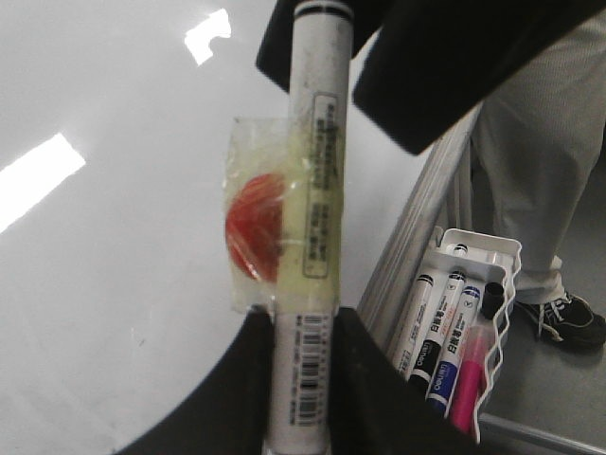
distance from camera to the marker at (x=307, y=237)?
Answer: Around 102 millimeters.
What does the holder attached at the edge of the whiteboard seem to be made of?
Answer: It seems to be made of plastic.
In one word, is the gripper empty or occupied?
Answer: Occupied
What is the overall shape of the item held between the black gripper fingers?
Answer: It is a long, thin cylinder.
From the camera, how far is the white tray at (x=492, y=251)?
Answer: Around 461 millimeters.
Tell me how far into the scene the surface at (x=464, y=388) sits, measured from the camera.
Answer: Around 344 millimeters.
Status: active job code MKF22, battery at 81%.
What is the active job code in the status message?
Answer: The active job code is MKF22.
